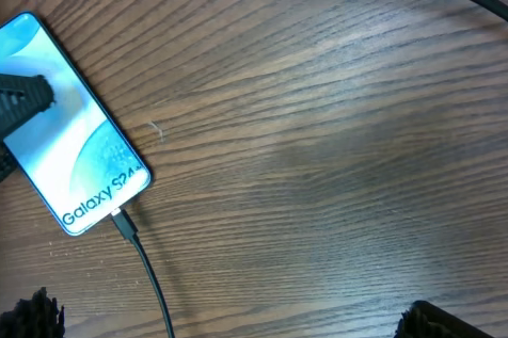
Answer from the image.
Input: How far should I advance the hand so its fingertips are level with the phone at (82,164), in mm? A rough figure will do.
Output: 178
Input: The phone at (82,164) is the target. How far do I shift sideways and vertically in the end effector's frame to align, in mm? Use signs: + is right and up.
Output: [-122, -21]
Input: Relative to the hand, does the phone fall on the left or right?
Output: left
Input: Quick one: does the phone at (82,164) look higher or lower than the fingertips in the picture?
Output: higher
